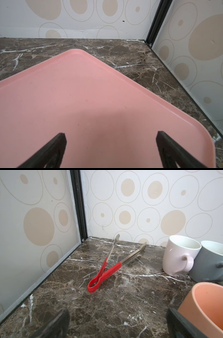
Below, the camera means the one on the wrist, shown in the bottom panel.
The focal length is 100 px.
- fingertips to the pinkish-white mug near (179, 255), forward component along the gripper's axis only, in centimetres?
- About 16.9 centimetres.
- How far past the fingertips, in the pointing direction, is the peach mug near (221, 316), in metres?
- Looks like 0.047 metres.
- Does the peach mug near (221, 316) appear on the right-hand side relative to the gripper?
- Yes
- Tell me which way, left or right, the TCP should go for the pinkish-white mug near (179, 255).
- Should be right.
